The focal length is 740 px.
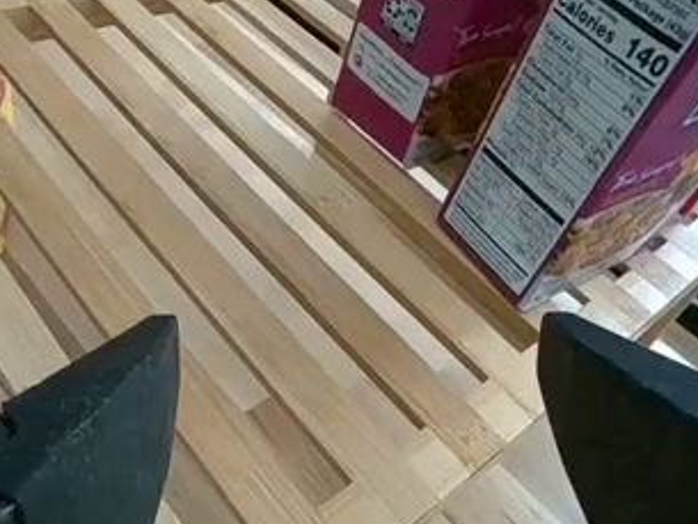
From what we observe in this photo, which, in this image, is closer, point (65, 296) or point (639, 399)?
point (639, 399)

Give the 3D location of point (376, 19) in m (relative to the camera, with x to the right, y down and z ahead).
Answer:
(0.009, -0.081, 0.243)

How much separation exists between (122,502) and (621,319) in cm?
20.0

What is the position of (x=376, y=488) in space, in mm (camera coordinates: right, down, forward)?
(6, 54, 183)

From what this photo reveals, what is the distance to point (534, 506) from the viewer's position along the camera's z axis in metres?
0.388

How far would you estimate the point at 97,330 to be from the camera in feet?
0.642

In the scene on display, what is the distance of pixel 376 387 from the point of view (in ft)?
0.670

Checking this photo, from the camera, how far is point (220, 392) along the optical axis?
7.36 inches

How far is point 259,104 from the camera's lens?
279 millimetres

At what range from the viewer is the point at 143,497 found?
87mm

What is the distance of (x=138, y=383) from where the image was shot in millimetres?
83

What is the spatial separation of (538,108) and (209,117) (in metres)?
0.121

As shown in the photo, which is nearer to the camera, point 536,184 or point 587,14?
point 587,14

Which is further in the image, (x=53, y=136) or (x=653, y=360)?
(x=53, y=136)

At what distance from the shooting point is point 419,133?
0.253 meters

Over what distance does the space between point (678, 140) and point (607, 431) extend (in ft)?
0.444

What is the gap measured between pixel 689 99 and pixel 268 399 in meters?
0.128
